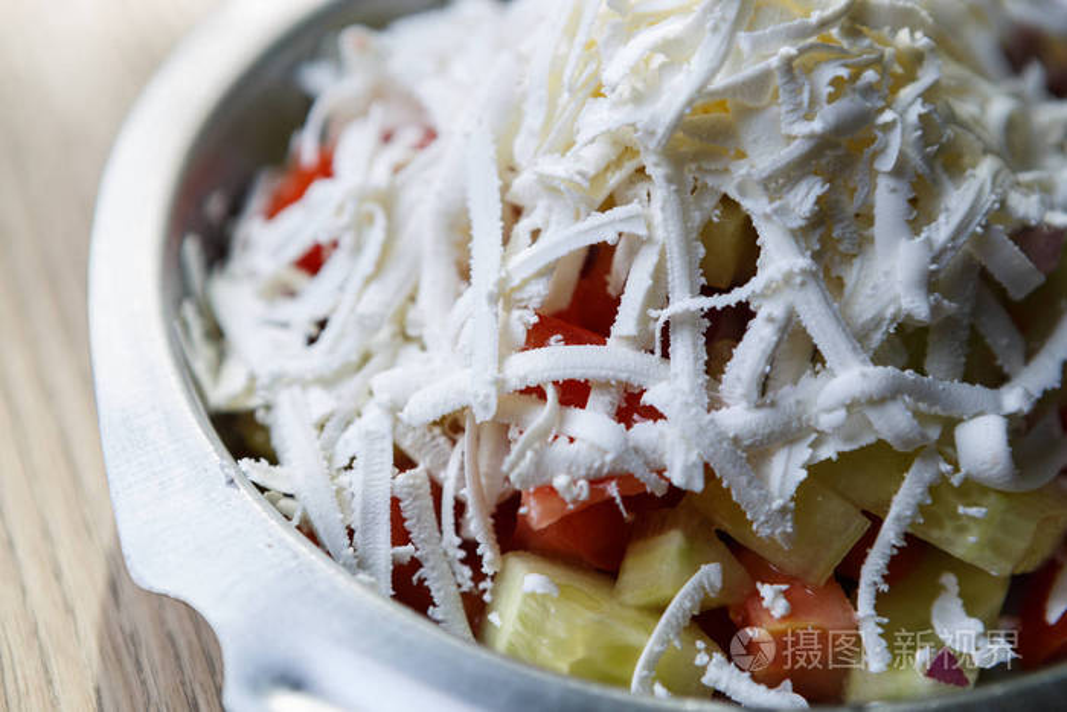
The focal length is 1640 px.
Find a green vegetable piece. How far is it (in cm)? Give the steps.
Location: (579, 625)
Edges: (494, 592), (701, 671)
Apparent size = √((701 - 494)² + (671 - 592)²) = 222 px
Actual size ≈ 2.0 cm
Distance from the camera = focal length × actual size / apparent size = 1640 × 2.0 / 222 = 14.8 cm
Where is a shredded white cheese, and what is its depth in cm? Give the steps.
Location: (886, 552)
Edges: (868, 667), (924, 450)
Apparent size = √((924 - 868)² + (667 - 450)²) = 224 px
Actual size ≈ 2.0 cm
Distance from the camera = focal length × actual size / apparent size = 1640 × 2.0 / 224 = 14.6 cm
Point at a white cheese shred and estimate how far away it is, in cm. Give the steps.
Location: (485, 267)
Edges: (482, 127), (485, 420)
Apparent size = √((485 - 482)² + (420 - 127)²) = 293 px
Actual size ≈ 2.8 cm
Distance from the camera = focal length × actual size / apparent size = 1640 × 2.8 / 293 = 15.7 cm
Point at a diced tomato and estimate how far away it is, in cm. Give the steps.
Location: (799, 630)
Edges: (746, 549), (837, 699)
Apparent size = √((837 - 746)² + (699 - 549)²) = 175 px
Actual size ≈ 1.6 cm
Distance from the camera = focal length × actual size / apparent size = 1640 × 1.6 / 175 = 15.0 cm
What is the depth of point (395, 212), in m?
0.175
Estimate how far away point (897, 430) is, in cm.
14.6
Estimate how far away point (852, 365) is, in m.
0.147
